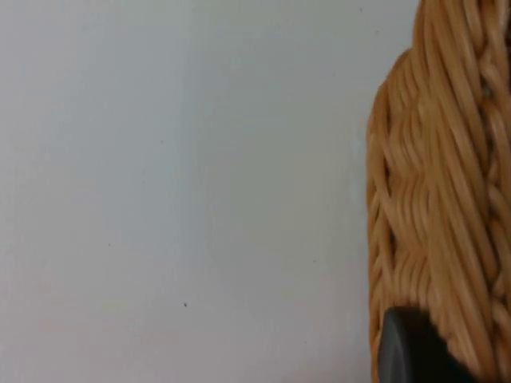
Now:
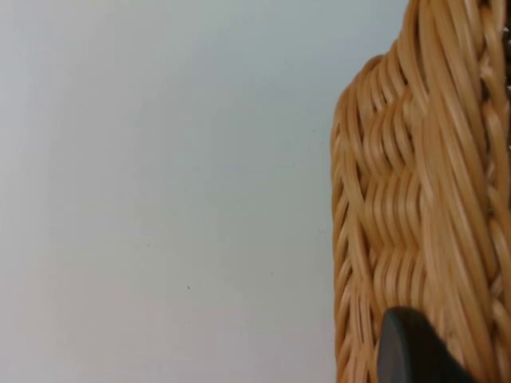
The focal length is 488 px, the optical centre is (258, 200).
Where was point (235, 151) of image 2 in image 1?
[241, 58]
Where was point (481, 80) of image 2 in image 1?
moved
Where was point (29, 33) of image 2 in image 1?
out of view
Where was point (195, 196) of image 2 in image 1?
[183, 144]
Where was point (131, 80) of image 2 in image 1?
out of view
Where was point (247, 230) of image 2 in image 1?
[273, 190]
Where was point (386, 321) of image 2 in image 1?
on the gripper
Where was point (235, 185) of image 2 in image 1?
[247, 118]
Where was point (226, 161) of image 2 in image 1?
[228, 78]
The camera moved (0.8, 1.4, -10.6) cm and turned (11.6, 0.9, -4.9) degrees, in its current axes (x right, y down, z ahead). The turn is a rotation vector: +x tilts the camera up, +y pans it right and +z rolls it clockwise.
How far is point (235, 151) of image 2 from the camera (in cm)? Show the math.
In image 1: (241, 58)
Lens distortion: small
Corrected for the turn = (241, 58) rotated by (-11.6, -0.9, 4.9) degrees = (242, 159)
Disparity in y = 159 - 151 = 8 px, too small to triangulate
Estimated depth: about 28.0 cm
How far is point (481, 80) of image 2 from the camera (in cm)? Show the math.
In image 1: it moved, so can't triangulate
Estimated depth: about 11.3 cm
